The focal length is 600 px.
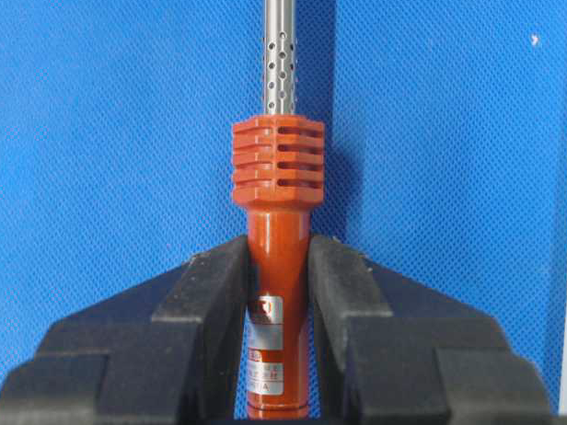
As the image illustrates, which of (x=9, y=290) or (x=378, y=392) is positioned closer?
(x=378, y=392)

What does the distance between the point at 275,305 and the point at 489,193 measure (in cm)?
6.5

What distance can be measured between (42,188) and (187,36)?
5.8 cm

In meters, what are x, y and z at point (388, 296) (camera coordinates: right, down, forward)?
(0.017, 0.014, 0.097)

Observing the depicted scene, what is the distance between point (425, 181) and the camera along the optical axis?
6.31 inches

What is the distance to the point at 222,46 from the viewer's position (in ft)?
0.538

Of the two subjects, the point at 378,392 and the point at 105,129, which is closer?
the point at 378,392

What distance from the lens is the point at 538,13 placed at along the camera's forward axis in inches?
6.37

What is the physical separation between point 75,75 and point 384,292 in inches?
4.42

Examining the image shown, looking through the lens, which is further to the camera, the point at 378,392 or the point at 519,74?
the point at 519,74

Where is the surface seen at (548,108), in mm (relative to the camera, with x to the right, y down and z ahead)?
(71, -28, 160)

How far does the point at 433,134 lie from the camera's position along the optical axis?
0.161 metres

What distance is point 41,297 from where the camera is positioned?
0.163m

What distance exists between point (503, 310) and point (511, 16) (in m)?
0.079

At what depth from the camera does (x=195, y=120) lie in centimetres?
16.3

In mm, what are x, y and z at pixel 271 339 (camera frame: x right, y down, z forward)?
(-3, 32, 150)

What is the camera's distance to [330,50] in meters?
0.164

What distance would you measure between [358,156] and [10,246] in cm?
9.8

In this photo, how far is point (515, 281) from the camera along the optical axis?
0.159 metres

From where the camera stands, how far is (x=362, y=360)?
0.251ft

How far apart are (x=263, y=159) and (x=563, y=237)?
0.083 metres
